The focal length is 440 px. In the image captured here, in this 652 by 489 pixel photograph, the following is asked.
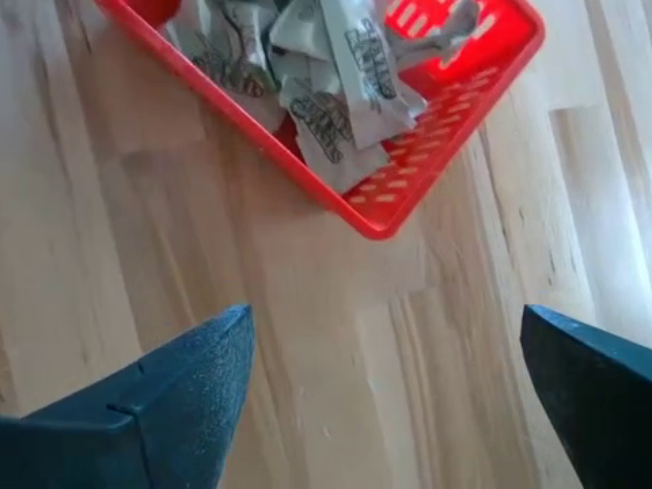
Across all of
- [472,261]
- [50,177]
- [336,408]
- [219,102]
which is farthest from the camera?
[472,261]

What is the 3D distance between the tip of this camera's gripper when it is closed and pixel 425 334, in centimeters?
10.6

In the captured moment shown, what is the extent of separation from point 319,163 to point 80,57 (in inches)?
4.08

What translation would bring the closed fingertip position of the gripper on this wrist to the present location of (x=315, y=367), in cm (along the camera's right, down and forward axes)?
(-2.1, 3.5, 8.5)

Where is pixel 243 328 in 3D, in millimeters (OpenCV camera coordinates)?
(-18, 18, 98)

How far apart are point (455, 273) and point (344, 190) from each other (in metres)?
0.070

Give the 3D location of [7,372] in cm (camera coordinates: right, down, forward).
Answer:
(-11.7, 4.7, 16.7)

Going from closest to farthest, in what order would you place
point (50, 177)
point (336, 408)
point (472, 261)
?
point (50, 177) < point (336, 408) < point (472, 261)

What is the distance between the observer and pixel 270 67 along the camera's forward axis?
17.7 centimetres

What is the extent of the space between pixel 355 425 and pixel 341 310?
2.05 inches

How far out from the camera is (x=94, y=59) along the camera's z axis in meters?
0.181

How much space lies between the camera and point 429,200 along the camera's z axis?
212 mm

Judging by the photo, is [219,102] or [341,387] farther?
[341,387]

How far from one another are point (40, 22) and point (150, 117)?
0.174ft

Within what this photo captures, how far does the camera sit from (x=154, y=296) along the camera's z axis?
0.592ft

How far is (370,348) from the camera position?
200 mm

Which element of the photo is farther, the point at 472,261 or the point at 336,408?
the point at 472,261

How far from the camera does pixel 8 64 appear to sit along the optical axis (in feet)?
0.570

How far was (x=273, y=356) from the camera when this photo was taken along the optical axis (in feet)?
0.623

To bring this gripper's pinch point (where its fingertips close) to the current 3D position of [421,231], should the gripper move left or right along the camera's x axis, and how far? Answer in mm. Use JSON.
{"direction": "right", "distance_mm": 29}

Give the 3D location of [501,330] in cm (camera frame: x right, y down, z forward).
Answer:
(8.9, 4.4, 21.7)

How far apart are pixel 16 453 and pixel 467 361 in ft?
0.655

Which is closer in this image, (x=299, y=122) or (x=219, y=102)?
(x=219, y=102)

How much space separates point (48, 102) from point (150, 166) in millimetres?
44

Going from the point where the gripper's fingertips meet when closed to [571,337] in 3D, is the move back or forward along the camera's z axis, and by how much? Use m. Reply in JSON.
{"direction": "back", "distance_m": 0.025}

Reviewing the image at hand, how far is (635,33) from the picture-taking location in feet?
0.821

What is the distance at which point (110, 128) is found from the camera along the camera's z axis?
18.1cm
